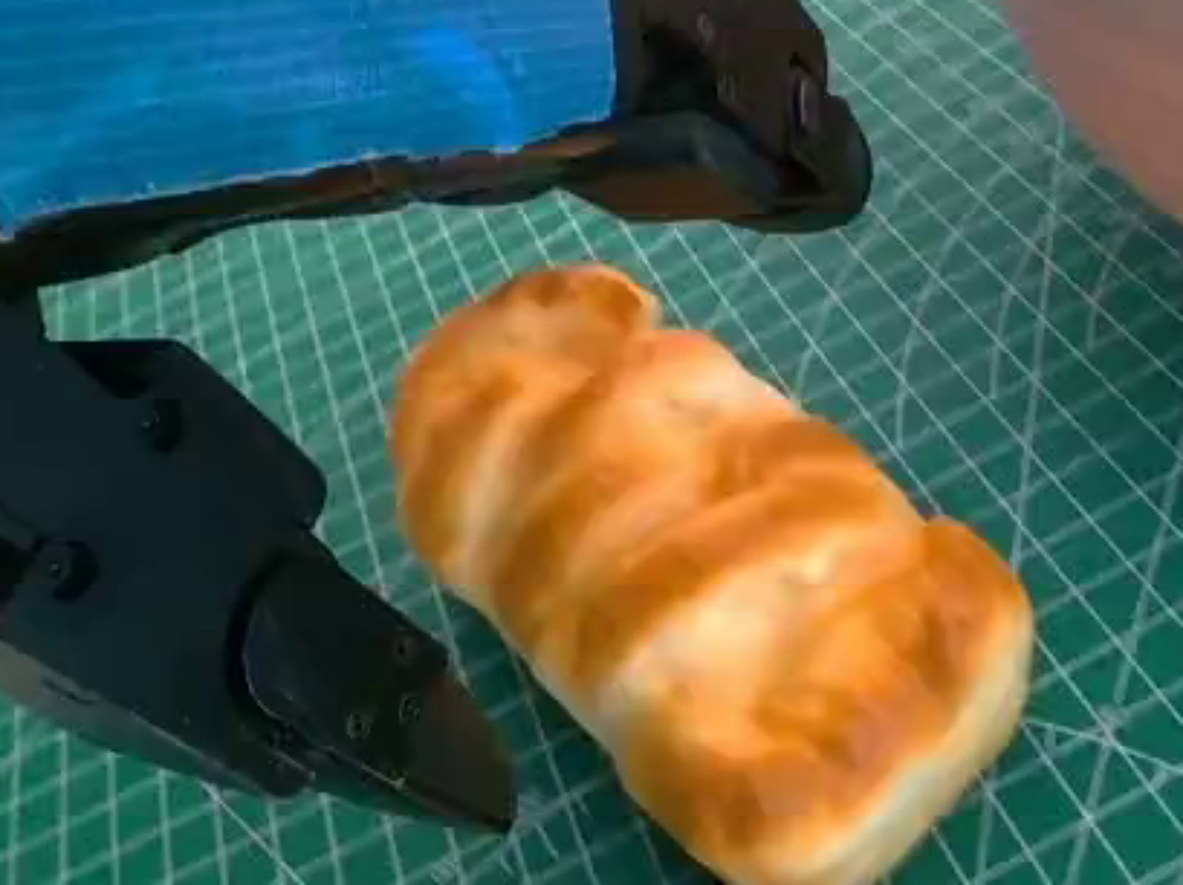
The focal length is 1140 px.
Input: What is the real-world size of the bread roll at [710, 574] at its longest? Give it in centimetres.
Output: 11.1 centimetres
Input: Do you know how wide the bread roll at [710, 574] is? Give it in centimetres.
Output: 5.7 centimetres
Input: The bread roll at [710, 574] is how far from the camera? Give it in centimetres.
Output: 15.2 centimetres
